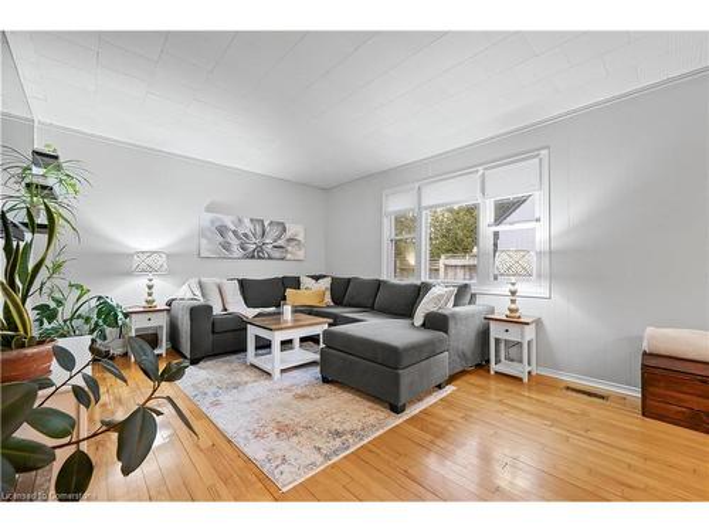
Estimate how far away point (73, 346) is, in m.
1.429
